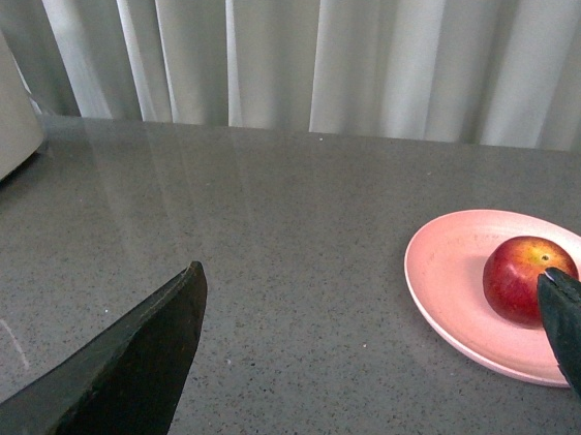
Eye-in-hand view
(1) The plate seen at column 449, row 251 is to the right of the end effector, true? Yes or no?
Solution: yes
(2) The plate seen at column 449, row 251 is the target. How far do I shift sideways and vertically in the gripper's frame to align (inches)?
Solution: It's 4.9 inches right and 8.7 inches down in the gripper's frame.
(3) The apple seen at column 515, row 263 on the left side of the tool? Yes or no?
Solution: no
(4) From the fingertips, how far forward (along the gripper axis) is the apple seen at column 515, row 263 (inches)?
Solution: The apple seen at column 515, row 263 is 8.0 inches ahead.
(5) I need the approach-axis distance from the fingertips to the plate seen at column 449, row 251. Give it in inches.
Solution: That'd be 11.5 inches.
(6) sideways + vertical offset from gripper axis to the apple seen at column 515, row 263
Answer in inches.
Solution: Aligning the claw with the apple seen at column 515, row 263 in the end effector's frame takes 6.1 inches right and 6.5 inches down.
